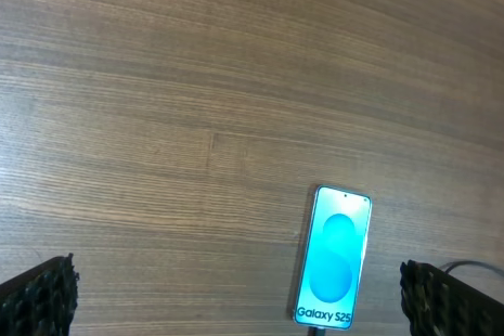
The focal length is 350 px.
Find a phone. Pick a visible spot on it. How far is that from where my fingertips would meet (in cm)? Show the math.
Where the fingertips would meet: at (242, 278), depth ≈ 9.5 cm
Phone: at (340, 212), depth ≈ 38.9 cm
Forward = object depth − fingertip depth = 38.9 − 9.5 = 29.4 cm
Right of the fingertips ≈ 10.5 cm
Down from the fingertips ≈ 3.1 cm
Total distance = √(forward² + right² + down²) = √(29.4² + 10.5² + 3.1²) = 31.4 cm
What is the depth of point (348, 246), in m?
0.39
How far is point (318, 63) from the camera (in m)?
0.41
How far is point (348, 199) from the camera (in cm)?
39.2
